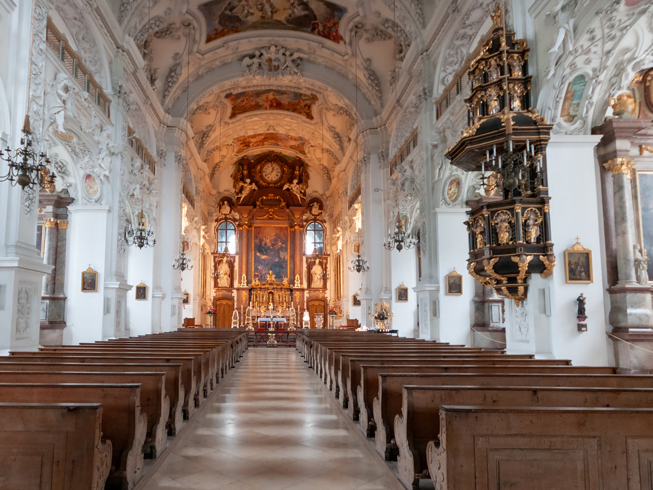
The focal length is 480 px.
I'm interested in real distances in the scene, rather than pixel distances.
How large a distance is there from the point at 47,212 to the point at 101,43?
163 inches

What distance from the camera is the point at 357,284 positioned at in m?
21.3

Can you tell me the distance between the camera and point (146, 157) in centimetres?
1497

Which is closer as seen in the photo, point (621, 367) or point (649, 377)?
point (649, 377)

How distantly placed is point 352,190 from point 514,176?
14.7 meters

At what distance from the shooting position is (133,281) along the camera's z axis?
45.5 feet

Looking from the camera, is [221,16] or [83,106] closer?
[83,106]

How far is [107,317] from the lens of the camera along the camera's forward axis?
1090 centimetres

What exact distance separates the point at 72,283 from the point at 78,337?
1.30 m

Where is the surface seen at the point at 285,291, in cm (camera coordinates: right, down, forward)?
(-253, 276, 2790)

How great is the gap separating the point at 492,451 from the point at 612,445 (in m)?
0.62

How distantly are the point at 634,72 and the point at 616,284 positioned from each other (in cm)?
326

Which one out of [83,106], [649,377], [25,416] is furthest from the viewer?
[83,106]

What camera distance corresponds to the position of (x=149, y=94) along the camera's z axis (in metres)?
14.8

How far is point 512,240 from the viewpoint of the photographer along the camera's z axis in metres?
7.04

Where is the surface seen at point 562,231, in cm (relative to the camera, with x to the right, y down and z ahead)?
(332, -17, 725)

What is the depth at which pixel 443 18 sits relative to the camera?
1137 centimetres

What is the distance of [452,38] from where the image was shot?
11.1 meters

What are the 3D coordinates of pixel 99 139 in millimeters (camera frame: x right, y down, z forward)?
(-5409, -2504, 10923)

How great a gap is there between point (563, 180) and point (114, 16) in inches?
405

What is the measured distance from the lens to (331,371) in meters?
7.50

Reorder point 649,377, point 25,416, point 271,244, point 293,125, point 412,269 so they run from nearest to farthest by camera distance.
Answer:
point 25,416, point 649,377, point 412,269, point 293,125, point 271,244

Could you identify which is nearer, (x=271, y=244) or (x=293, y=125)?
(x=293, y=125)
